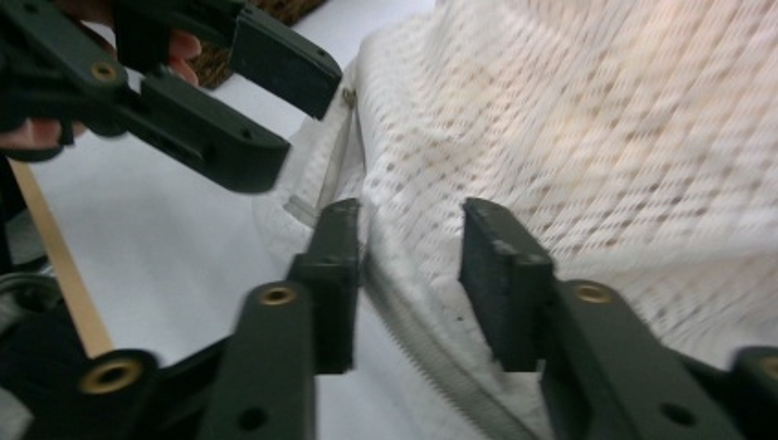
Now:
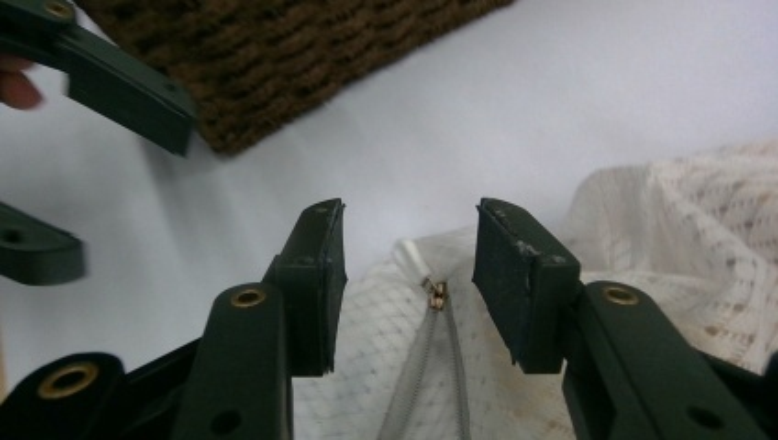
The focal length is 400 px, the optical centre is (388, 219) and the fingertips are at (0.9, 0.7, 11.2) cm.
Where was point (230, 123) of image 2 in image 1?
[207, 59]
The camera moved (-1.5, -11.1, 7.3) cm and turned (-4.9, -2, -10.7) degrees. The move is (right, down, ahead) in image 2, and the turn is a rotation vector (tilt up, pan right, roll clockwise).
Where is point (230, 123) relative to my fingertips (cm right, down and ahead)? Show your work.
In image 1: (207, 59)
Lens distortion: small
Without the rotation = (207, 59) rotated by (4.9, 2, 10.7) degrees = (253, -10)
Disparity in y = -10 - 123 = -133 px
Pixels from centre = -10 - 219 = -229 px
Depth = (focal length * move down - pixels from centre * move ahead) / disparity = (400 * (-11.1) - (-229) * 7.3) / (-133) = (-4440 - (-1671.7)) / (-133) = -2768.3 / (-133) = 20.8 cm
Right of the camera = (x - centre x) * depth / focal length = (230 - 388) * 20.8 / 400 = -8.2 cm
Down from the camera = (y - centre y) * depth / focal length = (123 - 219) * 20.8 / 400 = -5.0 cm
Offset = (right, down, depth) - fingertips = (-8.2, -5.0, 20.8) - (0.9, 0.7, 11.2) = (-9.1, -5.7, 9.6) cm
Would closing now pinch that exact spot? no
